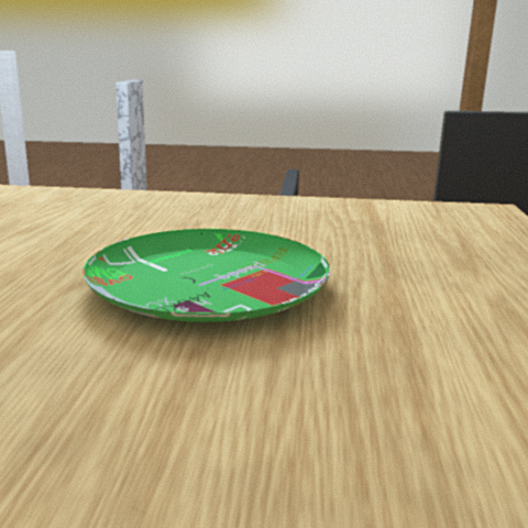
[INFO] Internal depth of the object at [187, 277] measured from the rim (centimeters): 1.2 cm
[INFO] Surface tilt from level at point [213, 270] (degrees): 0°
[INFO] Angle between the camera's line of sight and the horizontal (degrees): 20°
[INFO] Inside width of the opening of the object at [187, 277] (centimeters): 15.7 cm
